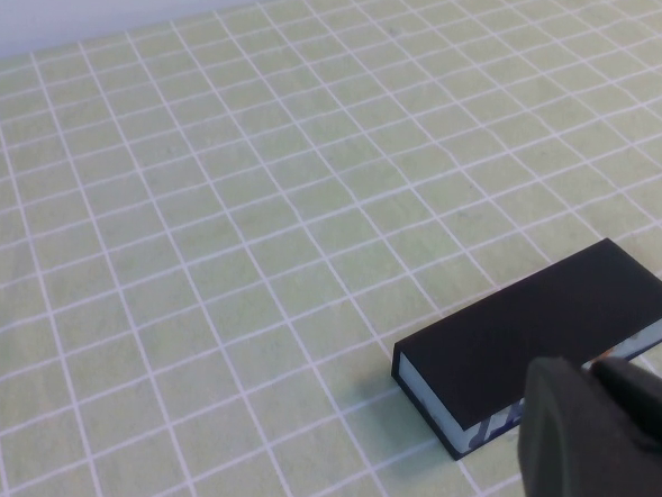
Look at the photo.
(1) Under 20 centimeters from the camera, the case at (536, 342)?
Solution: no
(2) Assess if point (107, 372) is at a larger distance from the camera than point (309, 151).
Solution: no
(3) If I'm looking through this camera, how far away is point (616, 333)?
Solution: 40.9 centimeters
